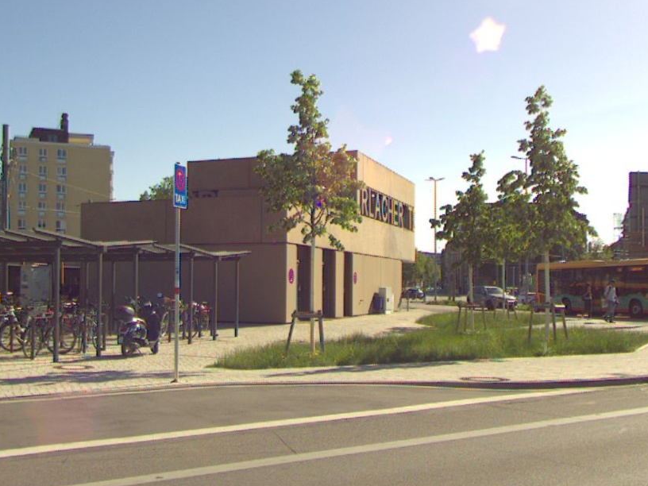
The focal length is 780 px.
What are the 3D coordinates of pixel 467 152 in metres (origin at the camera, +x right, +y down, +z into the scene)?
(4.54, -2.77, 25.82)

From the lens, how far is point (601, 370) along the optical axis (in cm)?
1257

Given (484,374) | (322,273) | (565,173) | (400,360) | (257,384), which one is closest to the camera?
(257,384)

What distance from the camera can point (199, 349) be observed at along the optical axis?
18.0m

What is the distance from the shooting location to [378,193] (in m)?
41.9

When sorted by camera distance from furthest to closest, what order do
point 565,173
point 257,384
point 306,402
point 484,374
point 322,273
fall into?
point 322,273, point 565,173, point 484,374, point 257,384, point 306,402

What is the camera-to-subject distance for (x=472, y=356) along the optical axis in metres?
15.7

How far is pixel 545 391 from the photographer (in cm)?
1094

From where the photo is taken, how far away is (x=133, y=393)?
1000 centimetres

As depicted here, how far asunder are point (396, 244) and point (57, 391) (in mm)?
36139

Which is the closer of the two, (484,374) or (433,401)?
(433,401)

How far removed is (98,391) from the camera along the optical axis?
10.1m

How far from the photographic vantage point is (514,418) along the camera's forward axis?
28.5 ft

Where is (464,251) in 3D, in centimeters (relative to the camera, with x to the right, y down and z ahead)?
(443, 26, 2558)

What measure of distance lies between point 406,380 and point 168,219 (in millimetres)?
20085

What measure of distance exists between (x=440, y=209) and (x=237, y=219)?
301 inches

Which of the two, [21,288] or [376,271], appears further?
[376,271]

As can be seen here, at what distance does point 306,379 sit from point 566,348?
838 centimetres

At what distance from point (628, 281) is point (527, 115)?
2659cm

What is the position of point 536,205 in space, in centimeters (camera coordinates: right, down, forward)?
(514, -87, 1977)

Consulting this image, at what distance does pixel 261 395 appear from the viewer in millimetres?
10064

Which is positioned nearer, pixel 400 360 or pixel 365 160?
pixel 400 360

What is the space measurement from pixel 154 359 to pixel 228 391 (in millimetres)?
5593
